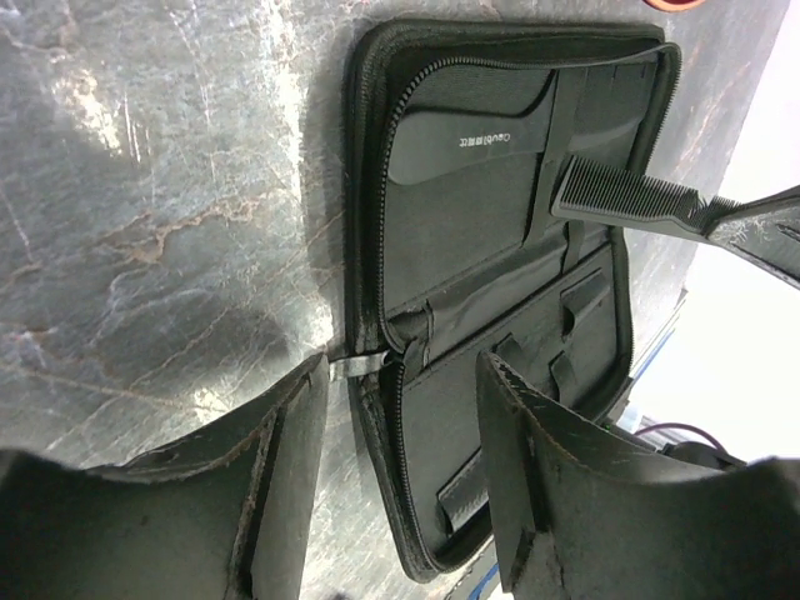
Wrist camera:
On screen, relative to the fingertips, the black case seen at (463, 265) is higher.
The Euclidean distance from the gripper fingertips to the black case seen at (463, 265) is 2 in.
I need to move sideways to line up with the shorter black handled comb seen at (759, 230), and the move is 8 in right.
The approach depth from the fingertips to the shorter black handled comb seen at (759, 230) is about 5 in.
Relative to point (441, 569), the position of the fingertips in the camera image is higher.
